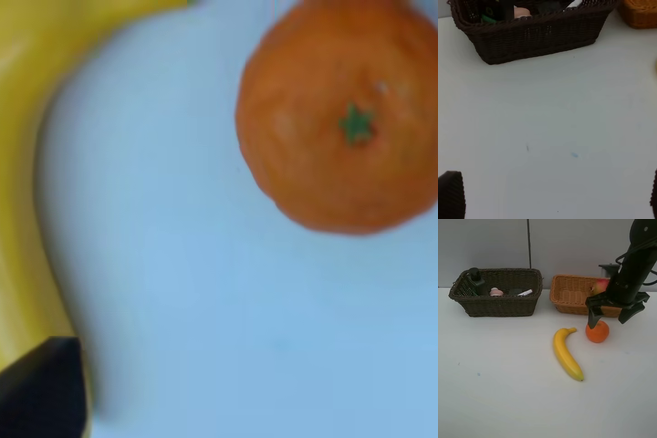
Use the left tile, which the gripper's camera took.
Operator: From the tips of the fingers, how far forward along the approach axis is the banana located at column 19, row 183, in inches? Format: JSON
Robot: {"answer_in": 3.8}
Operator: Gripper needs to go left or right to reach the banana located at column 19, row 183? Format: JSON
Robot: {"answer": "left"}
